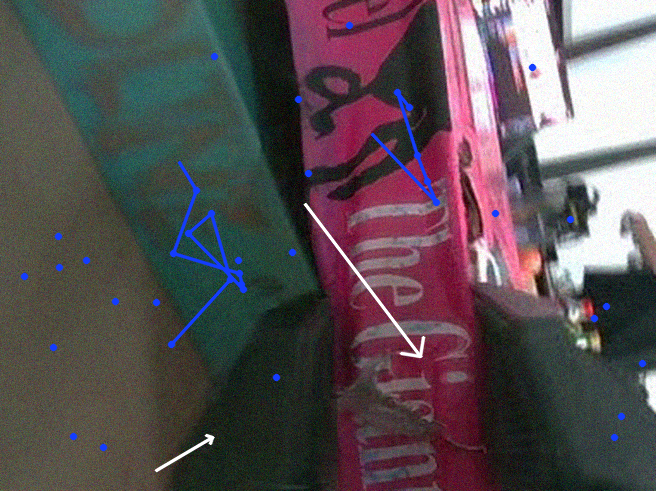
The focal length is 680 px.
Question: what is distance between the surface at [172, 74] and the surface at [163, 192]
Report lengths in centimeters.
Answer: 2.2

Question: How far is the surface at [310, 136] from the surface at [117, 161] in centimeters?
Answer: 4.0

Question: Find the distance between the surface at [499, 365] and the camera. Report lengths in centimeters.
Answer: 8.4

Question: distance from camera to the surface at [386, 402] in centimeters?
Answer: 9.3

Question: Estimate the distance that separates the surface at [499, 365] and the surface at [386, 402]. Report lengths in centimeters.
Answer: 1.7

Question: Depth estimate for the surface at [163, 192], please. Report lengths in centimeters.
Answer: 12.4

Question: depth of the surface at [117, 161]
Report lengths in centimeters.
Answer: 12.3

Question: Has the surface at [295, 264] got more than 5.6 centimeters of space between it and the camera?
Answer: yes

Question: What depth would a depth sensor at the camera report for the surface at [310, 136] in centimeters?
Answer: 10.5

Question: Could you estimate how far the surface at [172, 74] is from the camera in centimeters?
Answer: 11.4

